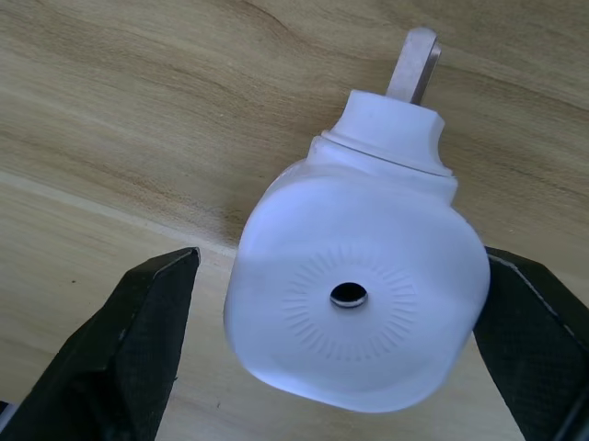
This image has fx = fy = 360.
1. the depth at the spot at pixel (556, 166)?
10.3 centimeters
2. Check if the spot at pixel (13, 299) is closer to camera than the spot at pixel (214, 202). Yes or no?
no
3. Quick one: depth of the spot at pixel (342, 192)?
7.3 centimeters
